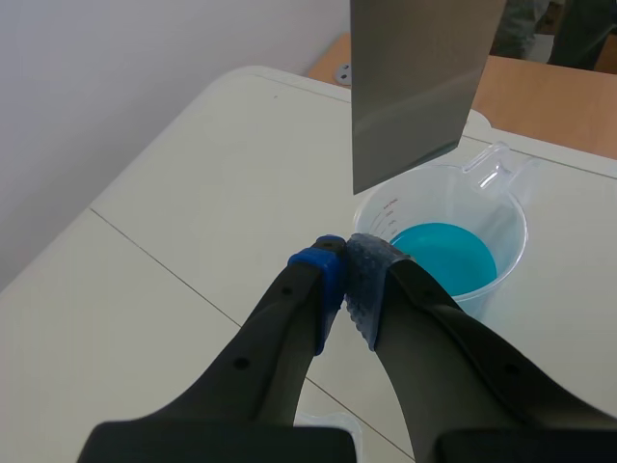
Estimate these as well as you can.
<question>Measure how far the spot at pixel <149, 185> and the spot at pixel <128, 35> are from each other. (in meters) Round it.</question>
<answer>roughly 0.26 metres</answer>
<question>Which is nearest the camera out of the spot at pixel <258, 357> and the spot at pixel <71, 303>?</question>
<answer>the spot at pixel <258, 357></answer>
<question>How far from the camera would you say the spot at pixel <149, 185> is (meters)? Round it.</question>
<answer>roughly 0.45 metres</answer>
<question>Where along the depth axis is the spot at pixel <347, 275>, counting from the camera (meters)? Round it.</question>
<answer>roughly 0.11 metres</answer>
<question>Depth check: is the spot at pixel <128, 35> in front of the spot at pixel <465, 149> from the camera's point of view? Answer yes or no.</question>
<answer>no</answer>
